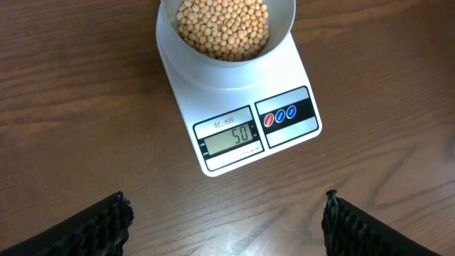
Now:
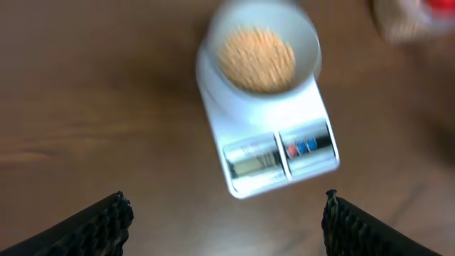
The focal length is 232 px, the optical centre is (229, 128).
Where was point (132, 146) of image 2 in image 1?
[91, 128]
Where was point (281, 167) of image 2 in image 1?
[258, 139]
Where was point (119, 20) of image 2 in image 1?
out of view
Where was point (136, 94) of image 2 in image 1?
[88, 69]
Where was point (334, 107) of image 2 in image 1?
[315, 69]
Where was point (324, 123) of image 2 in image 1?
[304, 87]
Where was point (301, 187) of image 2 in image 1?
[281, 158]
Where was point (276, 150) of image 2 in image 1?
[251, 121]
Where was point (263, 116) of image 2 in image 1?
[235, 85]
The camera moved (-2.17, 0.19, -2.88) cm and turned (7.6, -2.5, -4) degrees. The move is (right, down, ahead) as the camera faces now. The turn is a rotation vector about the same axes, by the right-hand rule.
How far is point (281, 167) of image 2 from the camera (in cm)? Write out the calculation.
Same point in image 1: (258, 139)
Lens distortion: small
Without the rotation = (258, 139) rotated by (-7.6, 2.5, 4) degrees = (267, 173)
Disparity in x = 267 - 281 = -14 px
Pixels from centre = 267 - 229 = 38 px
Depth = (focal length * move right - pixels from centre * move ahead) / disparity = (232 * (-2.17) - 38 * (-2.88)) / (-14) = (-503.44 - (-109.44)) / (-14) = -394 / (-14) = 28.1 cm
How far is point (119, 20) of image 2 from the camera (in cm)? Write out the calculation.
Same point in image 1: out of view, so can't triangulate
Depth ≈ 31.9 cm
